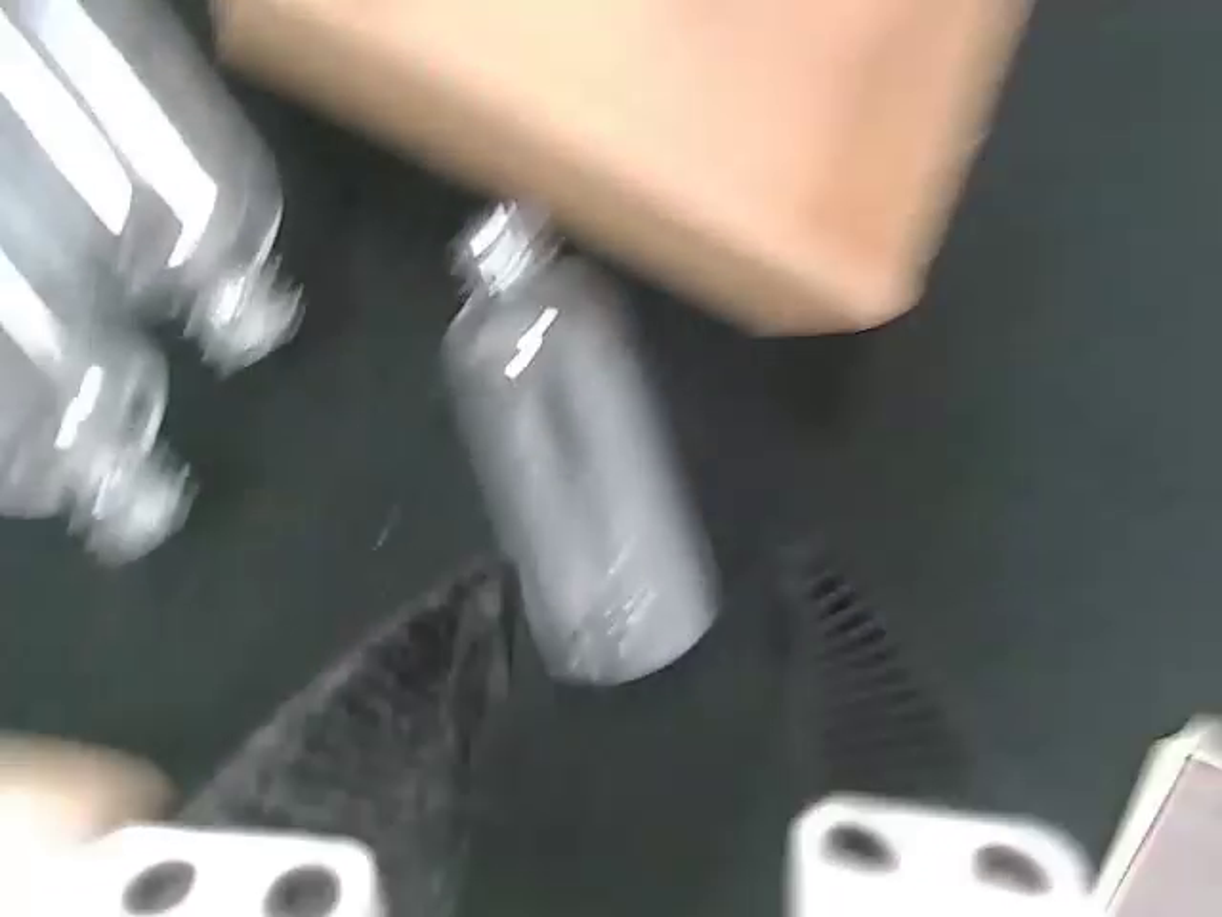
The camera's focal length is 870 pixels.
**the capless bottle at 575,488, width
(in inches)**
About 2.1 in.

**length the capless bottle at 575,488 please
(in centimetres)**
I make the capless bottle at 575,488 about 12.4 cm.

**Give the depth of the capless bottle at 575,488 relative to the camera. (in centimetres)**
Approximately 21.7 cm.

